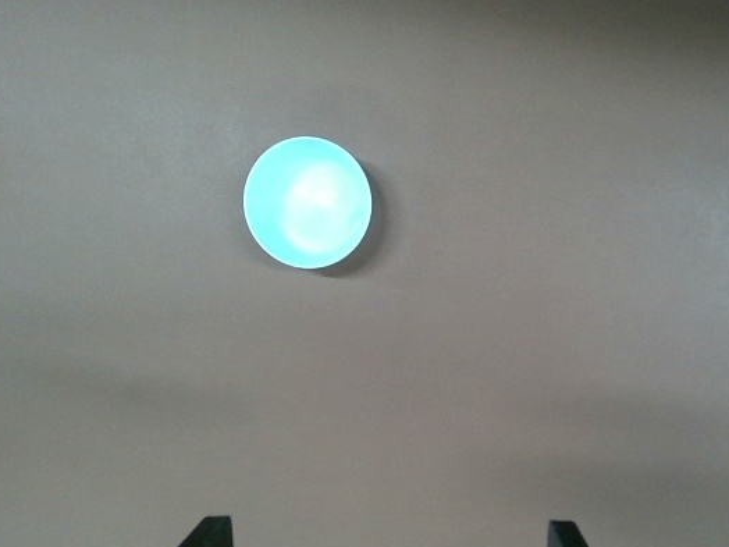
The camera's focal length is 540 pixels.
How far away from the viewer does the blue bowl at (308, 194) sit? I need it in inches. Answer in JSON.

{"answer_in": 21}

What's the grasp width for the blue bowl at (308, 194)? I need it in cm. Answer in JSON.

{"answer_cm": 12}

